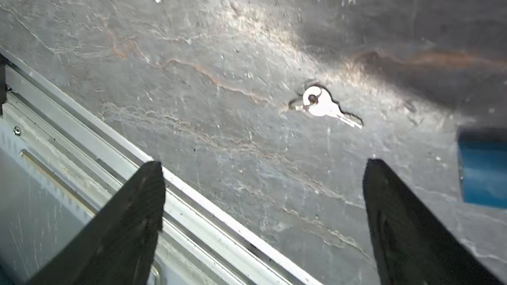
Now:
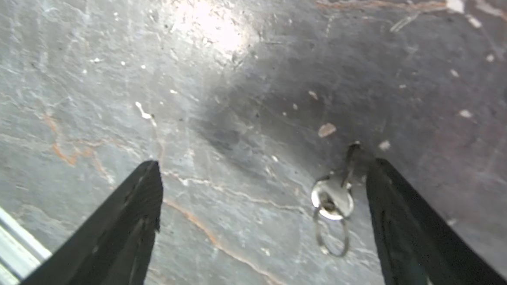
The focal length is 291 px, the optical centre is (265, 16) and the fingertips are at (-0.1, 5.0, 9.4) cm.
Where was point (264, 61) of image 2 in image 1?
out of view
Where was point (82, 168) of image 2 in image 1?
[130, 58]
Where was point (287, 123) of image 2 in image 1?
out of view
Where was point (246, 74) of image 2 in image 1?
out of view
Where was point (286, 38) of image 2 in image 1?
out of view
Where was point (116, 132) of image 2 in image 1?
[144, 21]
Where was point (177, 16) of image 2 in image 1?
out of view
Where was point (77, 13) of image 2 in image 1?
out of view
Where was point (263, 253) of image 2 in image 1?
[246, 77]
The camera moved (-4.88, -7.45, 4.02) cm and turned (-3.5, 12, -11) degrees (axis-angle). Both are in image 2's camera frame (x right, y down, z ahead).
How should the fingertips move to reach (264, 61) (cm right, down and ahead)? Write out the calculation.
In image 1: out of view, so can't triangulate
Depth ≈ 10.2 cm
Right of the camera = (x − centre x) × depth / focal length = (264 − 265) × 10.2 / 291 = 0.0 cm
Down from the camera = (y − centre y) × depth / focal length = (61 − 16) × 10.2 / 291 = 1.6 cm
From the fingertips = (right, down, depth) − fingertips = (0.0, 1.6, 10.2) − (-0.1, 5.0, 9.4) = (0.1, -3.4, 0.8) cm
Between the fingers? no
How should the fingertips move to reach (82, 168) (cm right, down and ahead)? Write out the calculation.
In image 1: (130, 58)
Lens distortion: small
Corrected for the turn = (130, 58) rotated by (3.5, -12, 11) degrees = (43, 8)
Disparity in y = 8 − 168 = -160 px
Pixels from centre = 8 − 16 = -8 px
Depth = (focal length × move down − pixels from centre × move ahead) / disparity = (291 × (-7.45) − (-8) × 4.02) / (-160) = (-2167.95 − (-32.16)) / (-160) = -2135.79 / (-160) = 13.3 cm
Right of the camera ≈ -8.3 cm
Down from the camera ≈ 6.6 cm
From the fingertips = (right, down, depth) − fingertips = (-8.3, 6.6, 13.3) − (-0.1, 5.0, 9.4) = (-8.2, 1.6, 3.9) cm
Between the fingers? no
